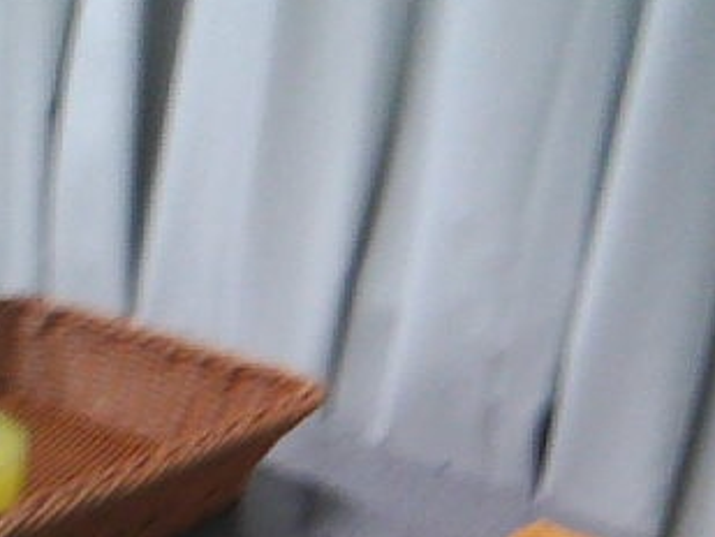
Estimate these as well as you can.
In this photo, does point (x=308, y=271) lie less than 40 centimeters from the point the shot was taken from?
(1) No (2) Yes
1
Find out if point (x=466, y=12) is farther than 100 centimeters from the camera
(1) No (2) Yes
1
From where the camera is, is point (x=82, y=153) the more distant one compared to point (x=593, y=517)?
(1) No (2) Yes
2
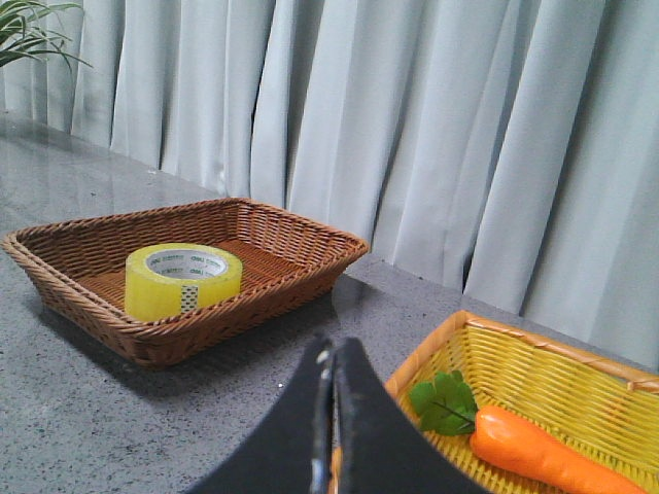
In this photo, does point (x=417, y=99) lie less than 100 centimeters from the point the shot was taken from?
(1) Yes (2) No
1
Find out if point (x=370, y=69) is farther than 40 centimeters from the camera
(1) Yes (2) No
1
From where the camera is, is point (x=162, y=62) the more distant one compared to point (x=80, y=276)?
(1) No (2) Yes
2
